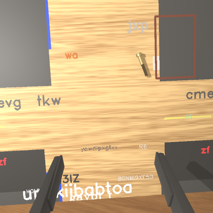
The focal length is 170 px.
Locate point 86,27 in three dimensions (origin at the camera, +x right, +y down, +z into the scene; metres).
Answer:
(-0.027, -0.103, 0.225)

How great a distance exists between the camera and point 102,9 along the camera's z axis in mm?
223

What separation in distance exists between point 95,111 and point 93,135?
1.35 inches

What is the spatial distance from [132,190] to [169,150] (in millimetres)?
78

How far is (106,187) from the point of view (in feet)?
0.806

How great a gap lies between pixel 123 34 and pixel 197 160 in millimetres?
208

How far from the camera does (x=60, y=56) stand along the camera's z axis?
22.8 centimetres

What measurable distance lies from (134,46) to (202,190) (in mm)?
232

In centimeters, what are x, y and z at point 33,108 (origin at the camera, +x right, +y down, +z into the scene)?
(-9.9, 0.3, 23.3)

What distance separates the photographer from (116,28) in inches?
8.89

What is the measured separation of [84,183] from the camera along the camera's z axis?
0.245 meters

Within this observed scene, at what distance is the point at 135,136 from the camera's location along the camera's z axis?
24.0 centimetres

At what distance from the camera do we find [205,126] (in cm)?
24.1

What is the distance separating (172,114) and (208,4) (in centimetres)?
15.5

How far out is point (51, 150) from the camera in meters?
0.239

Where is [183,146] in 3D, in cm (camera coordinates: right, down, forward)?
(11.1, 5.7, 24.3)

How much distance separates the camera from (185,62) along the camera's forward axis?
0.760 feet

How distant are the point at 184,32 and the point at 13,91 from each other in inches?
9.60
